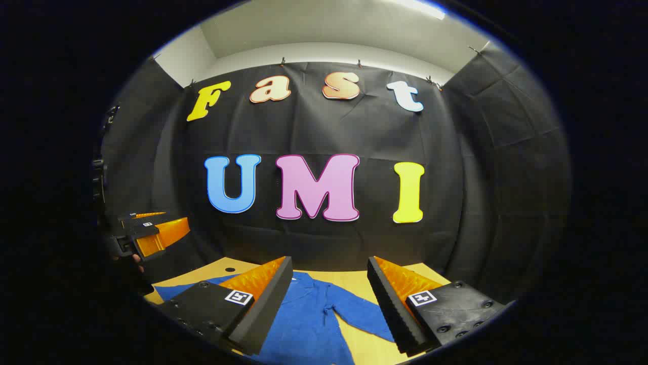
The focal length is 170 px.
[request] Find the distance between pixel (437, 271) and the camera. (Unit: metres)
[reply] ~0.645 metres
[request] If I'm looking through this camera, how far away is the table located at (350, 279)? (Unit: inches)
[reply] ~24.1 inches
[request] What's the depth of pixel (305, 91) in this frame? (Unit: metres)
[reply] ~0.703 metres
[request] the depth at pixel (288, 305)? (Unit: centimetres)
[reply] ~38.8 centimetres
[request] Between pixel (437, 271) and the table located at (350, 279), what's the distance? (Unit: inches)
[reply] ~21.4 inches
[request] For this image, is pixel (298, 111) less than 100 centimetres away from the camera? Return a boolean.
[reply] True
